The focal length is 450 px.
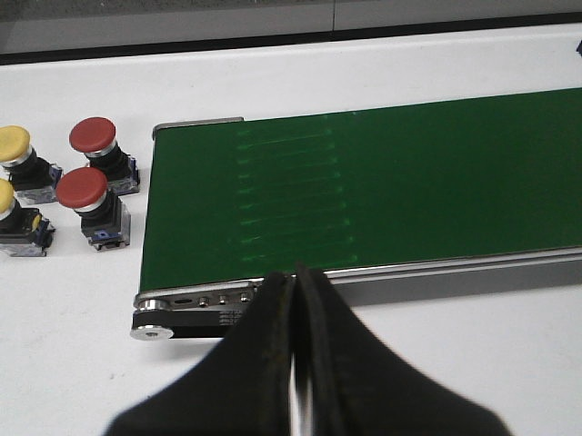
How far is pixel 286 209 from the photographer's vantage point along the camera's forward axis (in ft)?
1.110

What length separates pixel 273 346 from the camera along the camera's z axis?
2.94 inches

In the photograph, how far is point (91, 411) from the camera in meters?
0.330

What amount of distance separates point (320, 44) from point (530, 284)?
354mm

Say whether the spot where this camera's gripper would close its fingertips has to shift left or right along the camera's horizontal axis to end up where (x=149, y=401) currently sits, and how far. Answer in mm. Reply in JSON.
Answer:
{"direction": "left", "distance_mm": 18}

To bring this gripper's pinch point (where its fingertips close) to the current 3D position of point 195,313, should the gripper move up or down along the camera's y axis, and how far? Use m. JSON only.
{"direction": "down", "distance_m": 0.044}

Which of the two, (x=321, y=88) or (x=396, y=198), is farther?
(x=321, y=88)

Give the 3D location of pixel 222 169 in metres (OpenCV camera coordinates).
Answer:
(-0.056, -0.024, 0.361)

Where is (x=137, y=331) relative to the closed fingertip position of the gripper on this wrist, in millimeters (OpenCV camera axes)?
(-99, 53, 175)

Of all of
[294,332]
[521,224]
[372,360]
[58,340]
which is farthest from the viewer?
[58,340]

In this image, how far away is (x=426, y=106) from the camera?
39.1 centimetres

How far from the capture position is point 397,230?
0.325 meters

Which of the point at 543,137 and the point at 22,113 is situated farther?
the point at 22,113

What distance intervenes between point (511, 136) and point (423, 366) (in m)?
0.197

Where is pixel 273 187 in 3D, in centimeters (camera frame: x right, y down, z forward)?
(-1.5, -0.9, 35.0)

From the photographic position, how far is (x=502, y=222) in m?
0.326

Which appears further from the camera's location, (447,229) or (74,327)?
(74,327)

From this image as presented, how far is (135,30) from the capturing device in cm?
52.6

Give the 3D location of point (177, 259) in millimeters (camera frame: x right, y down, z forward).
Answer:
(-81, 42, 317)

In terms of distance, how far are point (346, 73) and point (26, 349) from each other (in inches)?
16.27

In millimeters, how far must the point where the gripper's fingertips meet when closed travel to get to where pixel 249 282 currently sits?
193

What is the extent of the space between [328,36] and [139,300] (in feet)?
1.297

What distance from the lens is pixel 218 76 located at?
522mm

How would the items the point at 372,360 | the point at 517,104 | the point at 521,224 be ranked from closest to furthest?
1. the point at 372,360
2. the point at 521,224
3. the point at 517,104

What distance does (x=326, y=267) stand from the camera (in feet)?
1.021

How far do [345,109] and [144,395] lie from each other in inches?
13.14

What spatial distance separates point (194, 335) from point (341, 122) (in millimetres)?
208
